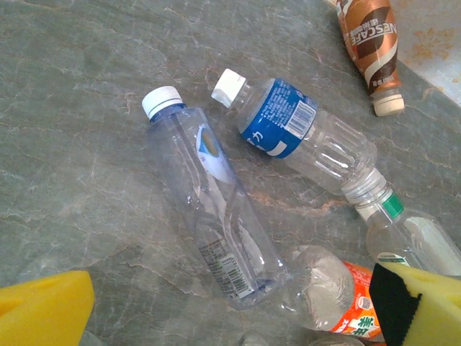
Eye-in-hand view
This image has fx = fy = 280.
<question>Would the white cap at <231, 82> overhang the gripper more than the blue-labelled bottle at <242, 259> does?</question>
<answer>no</answer>
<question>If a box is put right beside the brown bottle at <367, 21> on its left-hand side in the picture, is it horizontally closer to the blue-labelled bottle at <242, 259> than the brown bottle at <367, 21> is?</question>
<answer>yes</answer>
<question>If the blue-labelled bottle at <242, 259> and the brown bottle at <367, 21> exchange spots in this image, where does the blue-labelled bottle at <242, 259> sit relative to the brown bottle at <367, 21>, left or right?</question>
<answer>right</answer>
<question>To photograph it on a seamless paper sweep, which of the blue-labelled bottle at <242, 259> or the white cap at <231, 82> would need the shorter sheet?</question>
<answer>the white cap</answer>
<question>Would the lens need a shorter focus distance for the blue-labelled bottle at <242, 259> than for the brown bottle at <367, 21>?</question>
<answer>yes</answer>
